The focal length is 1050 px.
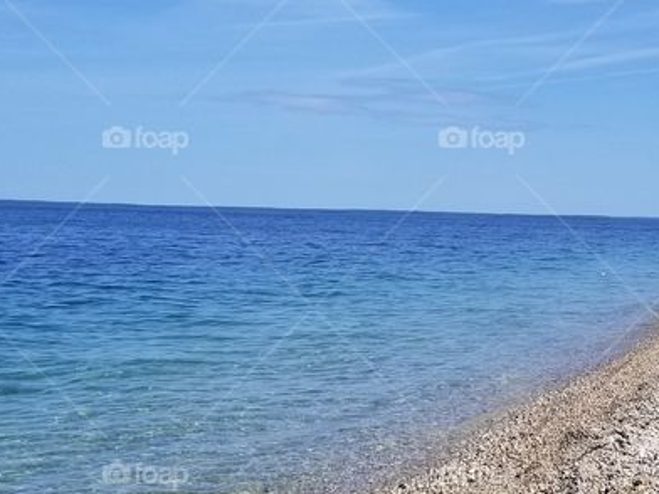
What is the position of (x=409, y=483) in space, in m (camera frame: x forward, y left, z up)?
(10.95, -0.85, -2.47)

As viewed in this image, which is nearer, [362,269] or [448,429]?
[448,429]

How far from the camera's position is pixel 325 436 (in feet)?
44.5

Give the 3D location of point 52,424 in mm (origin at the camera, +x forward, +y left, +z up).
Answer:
(14465, 3617, -2355)

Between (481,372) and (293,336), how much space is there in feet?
18.8

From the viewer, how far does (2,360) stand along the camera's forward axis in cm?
2005

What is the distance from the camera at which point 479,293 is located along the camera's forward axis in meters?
35.9

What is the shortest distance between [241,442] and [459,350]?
892 cm

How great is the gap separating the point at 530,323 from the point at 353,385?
10.6 meters

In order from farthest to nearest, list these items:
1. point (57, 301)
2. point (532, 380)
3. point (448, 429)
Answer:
1. point (57, 301)
2. point (532, 380)
3. point (448, 429)

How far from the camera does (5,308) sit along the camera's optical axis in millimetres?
30068

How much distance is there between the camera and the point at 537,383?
17243mm

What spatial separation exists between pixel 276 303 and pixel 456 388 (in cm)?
1468

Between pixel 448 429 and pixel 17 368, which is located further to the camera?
pixel 17 368

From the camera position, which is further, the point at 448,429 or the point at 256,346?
the point at 256,346

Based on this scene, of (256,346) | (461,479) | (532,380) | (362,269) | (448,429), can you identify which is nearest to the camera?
(461,479)

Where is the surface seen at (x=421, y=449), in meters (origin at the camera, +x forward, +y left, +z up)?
(12.72, -1.13, -2.46)

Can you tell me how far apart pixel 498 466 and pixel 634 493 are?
248 centimetres

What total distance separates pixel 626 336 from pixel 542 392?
812 centimetres

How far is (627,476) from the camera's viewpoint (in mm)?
9056

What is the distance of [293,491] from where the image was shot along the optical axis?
1111 centimetres

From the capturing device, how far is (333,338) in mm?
22832

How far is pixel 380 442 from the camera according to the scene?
13.2 m
